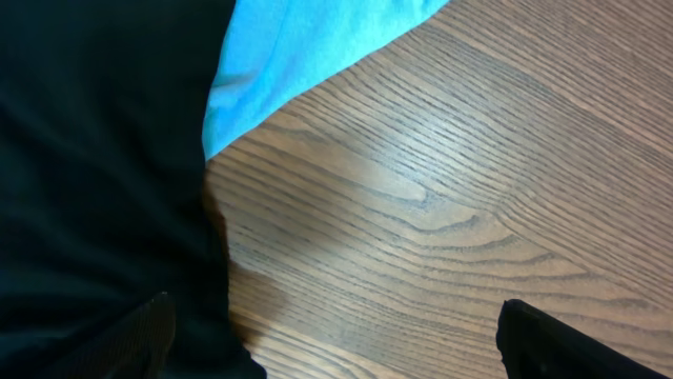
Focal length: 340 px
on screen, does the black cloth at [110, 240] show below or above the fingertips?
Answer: The black cloth at [110, 240] appears above the fingertips in the photo.
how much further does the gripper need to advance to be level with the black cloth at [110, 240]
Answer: 7.9 centimetres forward.
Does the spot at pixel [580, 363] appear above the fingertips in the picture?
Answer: No.
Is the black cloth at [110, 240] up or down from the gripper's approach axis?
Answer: The gripper should go down.
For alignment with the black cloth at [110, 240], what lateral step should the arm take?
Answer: From here, 12.0 centimetres left.
